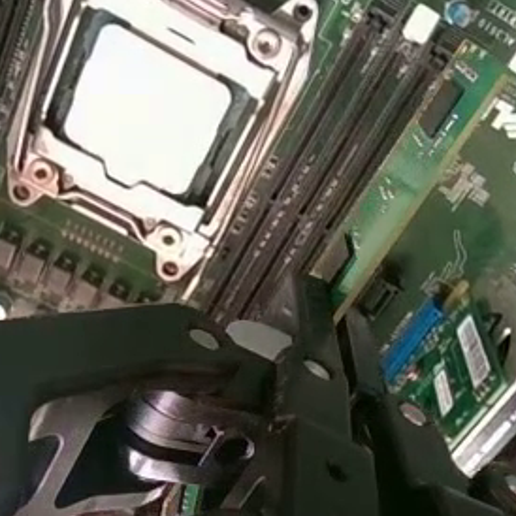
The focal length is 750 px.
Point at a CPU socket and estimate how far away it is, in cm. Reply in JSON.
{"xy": [162, 87], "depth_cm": 22.4}
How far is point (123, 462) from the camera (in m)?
0.111
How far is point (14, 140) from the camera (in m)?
0.240
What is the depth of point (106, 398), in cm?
10.2
